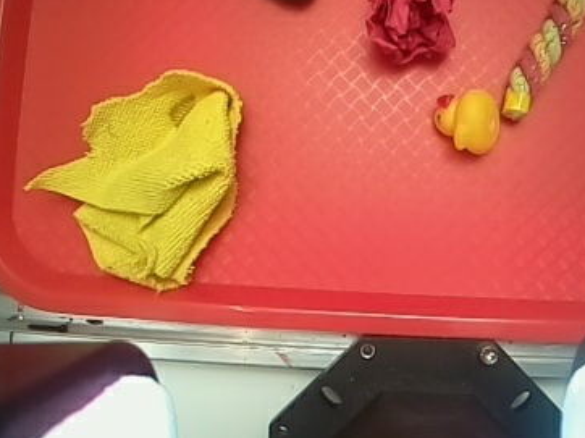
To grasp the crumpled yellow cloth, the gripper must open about 11.2cm.
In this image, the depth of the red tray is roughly 27.9cm.
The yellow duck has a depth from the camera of 25.7cm.
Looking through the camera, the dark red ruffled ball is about 24.7cm away.
